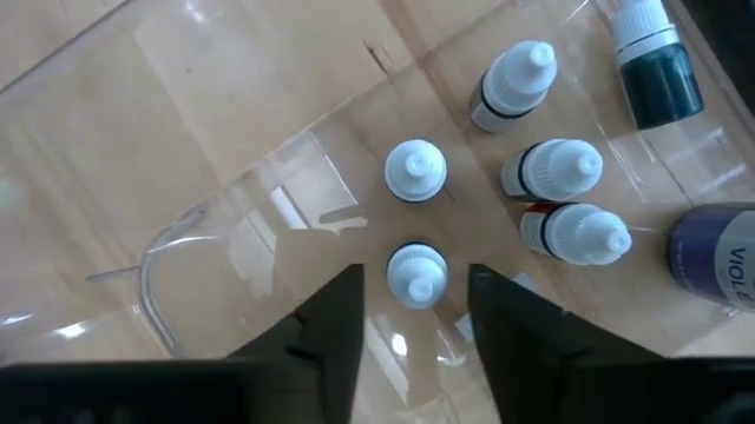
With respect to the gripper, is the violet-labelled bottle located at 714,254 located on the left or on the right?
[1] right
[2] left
[1]
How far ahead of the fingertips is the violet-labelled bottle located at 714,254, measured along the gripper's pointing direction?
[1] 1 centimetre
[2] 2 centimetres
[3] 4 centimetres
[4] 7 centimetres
[1]
